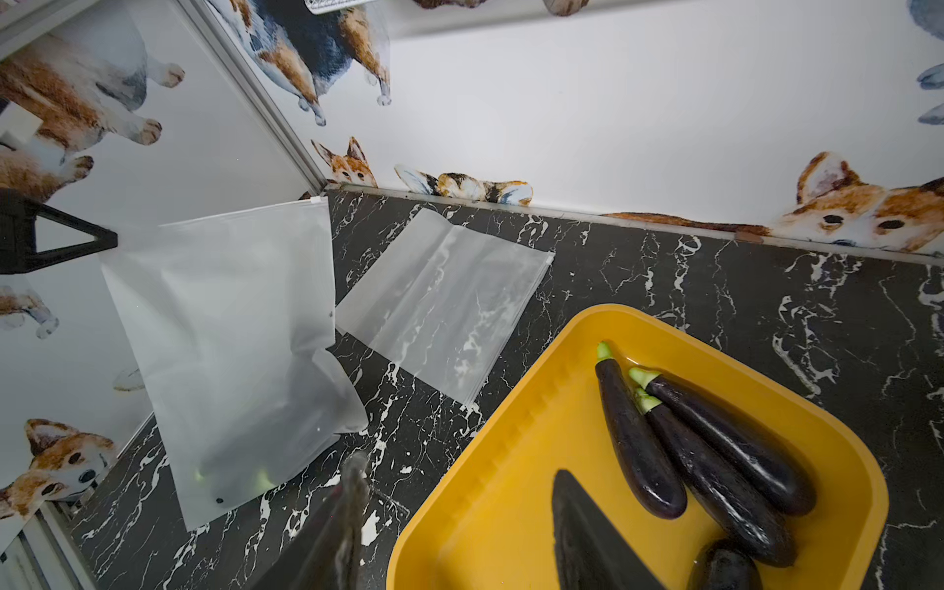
If the end effector travels 0.1 metres straight along where it's pointed, does it stop short of the yellow tray located at x=477, y=539? Answer: Yes.
If the end effector travels 0.1 metres straight along where it's pointed, does it stop short of the eggplant located at x=745, y=445? Answer: Yes.
What left-right and up-down translation of the end effector aligns it with the yellow tray located at x=477, y=539, leaving depth alone? Answer: 0.018 metres to the right, then 0.272 metres down.
In this picture, the eggplant located at x=745, y=445 is left of the gripper or right? Answer: Right.
